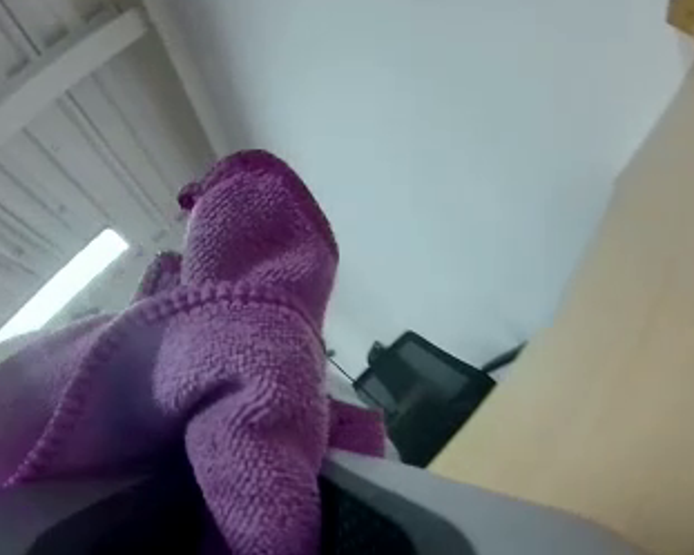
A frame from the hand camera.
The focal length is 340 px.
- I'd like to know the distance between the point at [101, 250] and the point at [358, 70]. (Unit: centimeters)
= 150.9
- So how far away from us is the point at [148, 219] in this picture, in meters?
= 2.284
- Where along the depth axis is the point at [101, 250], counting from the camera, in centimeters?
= 147.6
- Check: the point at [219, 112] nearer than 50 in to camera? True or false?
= False
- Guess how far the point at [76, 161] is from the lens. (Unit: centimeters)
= 154.1
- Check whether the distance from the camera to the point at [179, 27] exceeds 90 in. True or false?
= False
